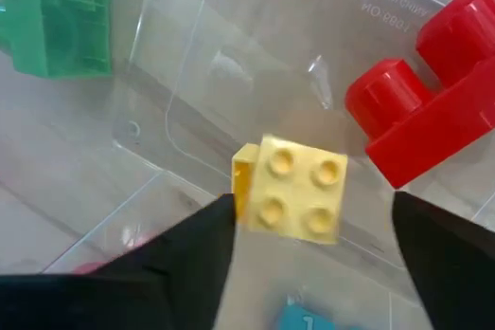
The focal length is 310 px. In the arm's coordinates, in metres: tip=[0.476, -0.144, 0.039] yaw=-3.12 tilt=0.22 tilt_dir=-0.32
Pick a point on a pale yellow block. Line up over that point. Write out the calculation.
Pale yellow block: pixel (294, 201)
Spot straight below the gripper: (321, 211)
Offset right in the image ~ -0.008 m
Offset up in the image ~ 0.006 m
Image right, in the arm's axes = (cos(yaw), sin(yaw)) = (cos(-3.12), sin(-3.12)) = (-1.000, -0.022)
Image up, in the arm's axes = (-sin(yaw), cos(yaw)) = (0.022, -1.000)
Move = offset right * image right + offset up * image up = -0.008 * (-1.000, -0.022) + 0.006 * (0.022, -1.000) = (0.008, -0.006) m
Goal = tip + move = (0.476, -0.144) + (0.008, -0.006) = (0.484, -0.150) m
Distance to move = sqrt(0.008**2 + (-0.006)**2) = 0.010 m
Lined up to begin with (within 0.02 m)? 0.010 < 0.02, so yes
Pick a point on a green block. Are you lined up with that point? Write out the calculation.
Green block: pixel (50, 22)
Spot straight below the gripper: (321, 211)
Offset right in the image ~ -0.109 m
Offset up in the image ~ 0.065 m
Image right, in the arm's axes = (cos(yaw), sin(yaw)) = (cos(-3.12), sin(-3.12)) = (-1.000, -0.022)
Image up, in the arm's axes = (-sin(yaw), cos(yaw)) = (0.022, -1.000)
Move = offset right * image right + offset up * image up = -0.109 * (-1.000, -0.022) + 0.065 * (0.022, -1.000) = (0.110, -0.063) m
Goal = tip + move = (0.476, -0.144) + (0.110, -0.063) = (0.586, -0.207) m
Distance to move = sqrt(0.110**2 + (-0.063)**2) = 0.127 m
Lined up (within 0.02 m)? 0.127 >= 0.02, so no
